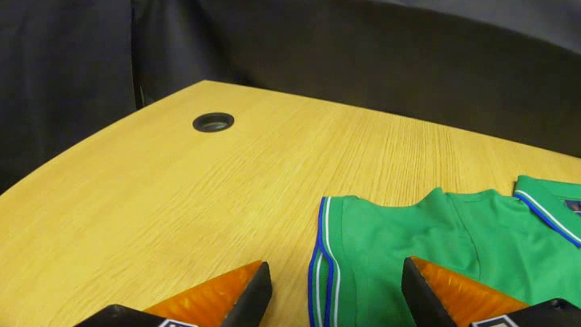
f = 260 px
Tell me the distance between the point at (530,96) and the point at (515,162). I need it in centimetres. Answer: That's roughly 12 cm.
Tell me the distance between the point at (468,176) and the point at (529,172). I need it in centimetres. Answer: That's roughly 11 cm.
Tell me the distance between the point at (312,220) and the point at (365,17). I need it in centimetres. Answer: That's roughly 29 cm.
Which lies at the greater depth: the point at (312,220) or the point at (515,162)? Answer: The point at (515,162) is further.
